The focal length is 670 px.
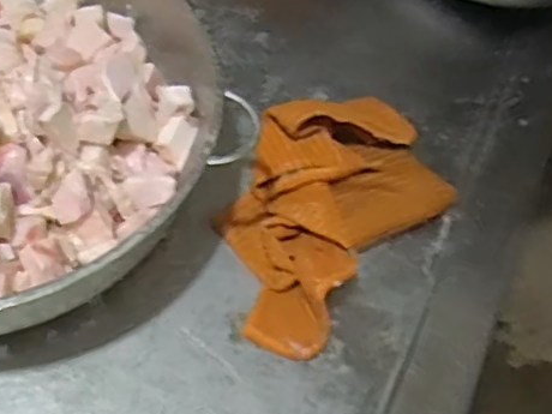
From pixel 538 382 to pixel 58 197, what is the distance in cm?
120.8

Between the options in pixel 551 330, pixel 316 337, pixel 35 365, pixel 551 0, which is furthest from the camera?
pixel 551 330

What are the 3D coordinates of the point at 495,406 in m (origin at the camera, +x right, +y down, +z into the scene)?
(0.396, 0.367, 1.380)

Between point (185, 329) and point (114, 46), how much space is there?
260 mm

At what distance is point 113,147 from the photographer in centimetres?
52.8

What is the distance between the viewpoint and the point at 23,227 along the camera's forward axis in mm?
476

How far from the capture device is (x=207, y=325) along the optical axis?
532 millimetres

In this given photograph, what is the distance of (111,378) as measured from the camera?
505 mm

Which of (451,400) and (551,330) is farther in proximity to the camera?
(551,330)

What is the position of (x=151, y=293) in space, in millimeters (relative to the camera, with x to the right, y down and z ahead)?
(-101, 70, 544)

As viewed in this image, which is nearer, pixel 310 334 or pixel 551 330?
pixel 310 334

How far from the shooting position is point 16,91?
0.495 m

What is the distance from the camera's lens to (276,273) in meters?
0.560

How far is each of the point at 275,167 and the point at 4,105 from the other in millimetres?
237

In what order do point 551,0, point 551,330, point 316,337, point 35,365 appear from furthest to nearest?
point 551,330, point 551,0, point 316,337, point 35,365

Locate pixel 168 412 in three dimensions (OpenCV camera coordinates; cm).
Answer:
(-8.0, 15.0, 49.9)

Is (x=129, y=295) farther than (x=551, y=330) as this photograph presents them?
No

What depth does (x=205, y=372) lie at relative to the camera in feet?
1.695

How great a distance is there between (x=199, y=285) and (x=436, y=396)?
0.630 ft

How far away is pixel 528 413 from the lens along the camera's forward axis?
1.395 m

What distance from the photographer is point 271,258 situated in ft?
1.854

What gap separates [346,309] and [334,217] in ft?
0.265

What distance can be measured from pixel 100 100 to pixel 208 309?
0.611 ft
